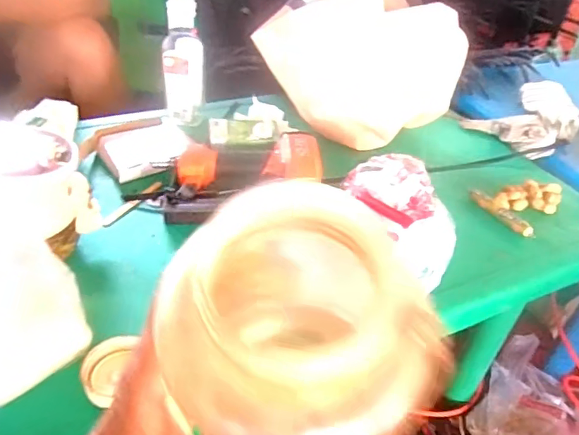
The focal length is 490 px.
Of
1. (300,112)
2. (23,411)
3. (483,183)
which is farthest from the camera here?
(300,112)

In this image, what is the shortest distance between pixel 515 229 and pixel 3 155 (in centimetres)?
62.4

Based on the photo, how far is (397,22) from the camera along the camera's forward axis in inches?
33.20

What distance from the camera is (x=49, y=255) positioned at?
0.466 metres

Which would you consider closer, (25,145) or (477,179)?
(25,145)

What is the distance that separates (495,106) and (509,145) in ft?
0.472

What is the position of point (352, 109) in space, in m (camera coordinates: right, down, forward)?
(0.102, -0.174, 0.811)

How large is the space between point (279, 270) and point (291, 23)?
26.09 inches

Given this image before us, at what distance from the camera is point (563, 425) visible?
895 mm

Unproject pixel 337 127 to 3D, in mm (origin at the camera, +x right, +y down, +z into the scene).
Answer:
(77, -145, 813)

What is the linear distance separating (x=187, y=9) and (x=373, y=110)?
328mm

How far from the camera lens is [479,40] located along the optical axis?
8.235 ft

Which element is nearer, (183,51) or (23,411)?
(23,411)

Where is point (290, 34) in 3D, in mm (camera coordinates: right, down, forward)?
(0, -294, 810)

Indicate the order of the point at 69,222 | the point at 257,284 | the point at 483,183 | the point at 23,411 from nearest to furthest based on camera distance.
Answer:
the point at 257,284
the point at 23,411
the point at 69,222
the point at 483,183

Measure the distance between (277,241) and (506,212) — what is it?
56.0 centimetres

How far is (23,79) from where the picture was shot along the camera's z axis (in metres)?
1.171

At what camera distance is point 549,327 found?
3.573 ft

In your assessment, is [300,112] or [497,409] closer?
[300,112]

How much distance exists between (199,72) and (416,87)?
0.359m

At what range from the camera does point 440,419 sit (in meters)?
0.987

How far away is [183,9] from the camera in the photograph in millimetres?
758

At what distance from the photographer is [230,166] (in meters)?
0.740
